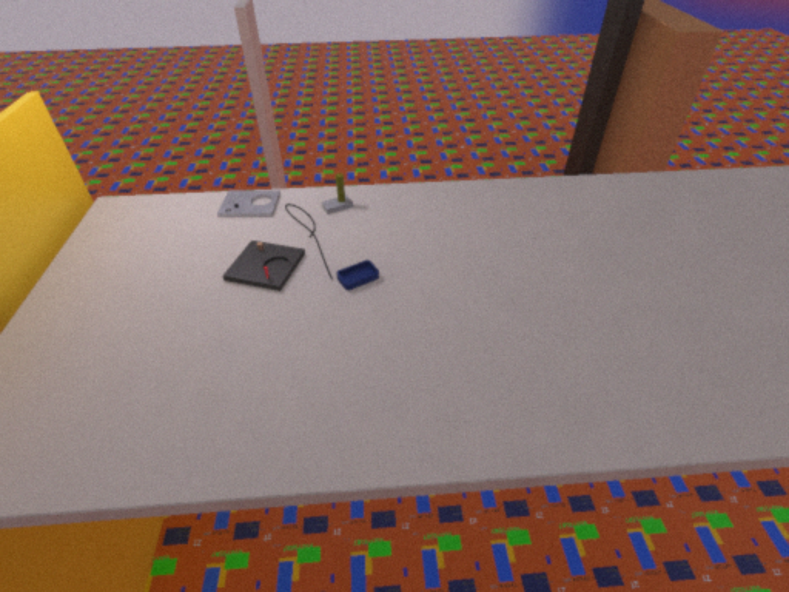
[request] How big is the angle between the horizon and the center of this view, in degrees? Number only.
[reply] 43
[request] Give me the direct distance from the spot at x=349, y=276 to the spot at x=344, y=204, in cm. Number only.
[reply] 23.4
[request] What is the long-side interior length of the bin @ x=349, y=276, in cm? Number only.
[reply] 6.3
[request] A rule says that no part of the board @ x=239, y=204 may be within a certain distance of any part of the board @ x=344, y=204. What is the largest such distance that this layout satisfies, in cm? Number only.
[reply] 10.1
